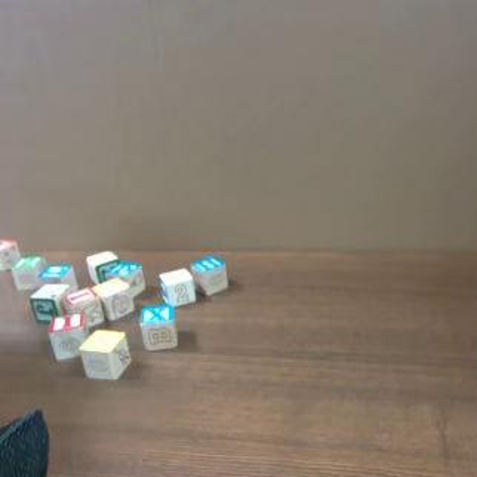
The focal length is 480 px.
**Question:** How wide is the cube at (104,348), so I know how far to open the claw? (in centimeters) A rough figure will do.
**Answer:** 4 centimeters.

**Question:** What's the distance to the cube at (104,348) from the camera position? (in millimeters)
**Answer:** 401 millimeters.

